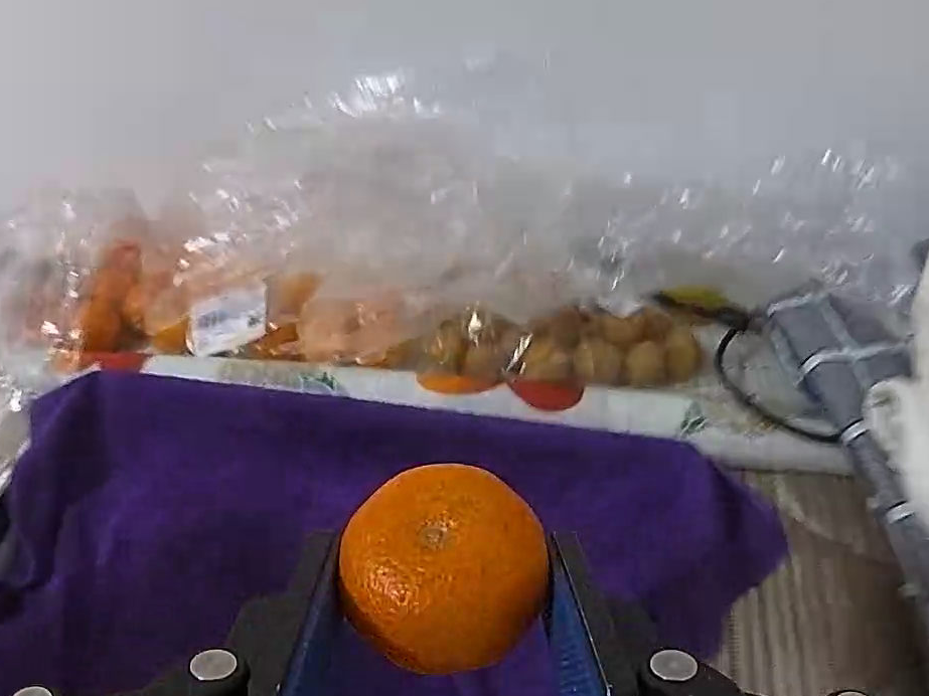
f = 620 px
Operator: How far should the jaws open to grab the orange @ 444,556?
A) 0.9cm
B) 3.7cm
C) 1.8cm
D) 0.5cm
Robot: B
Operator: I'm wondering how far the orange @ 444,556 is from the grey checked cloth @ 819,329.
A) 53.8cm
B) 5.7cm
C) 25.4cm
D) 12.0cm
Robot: C
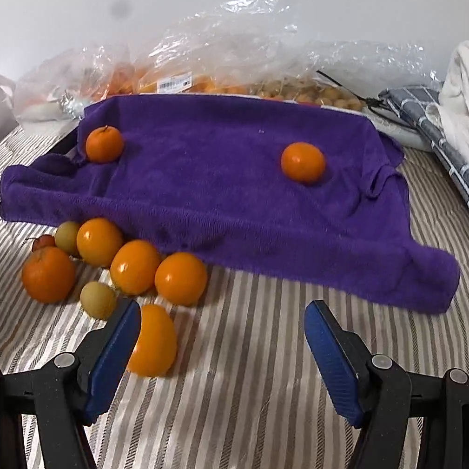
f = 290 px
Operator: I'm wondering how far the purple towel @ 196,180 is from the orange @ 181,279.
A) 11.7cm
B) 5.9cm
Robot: A
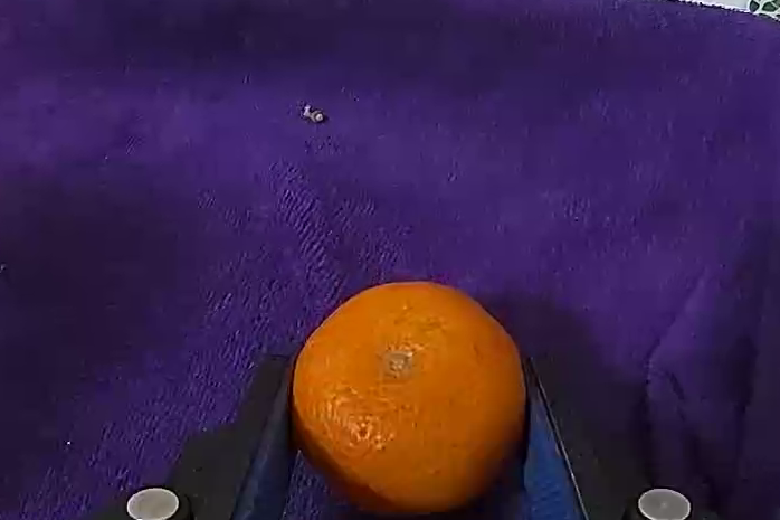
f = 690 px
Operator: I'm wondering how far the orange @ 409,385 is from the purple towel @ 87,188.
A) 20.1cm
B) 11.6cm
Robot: B
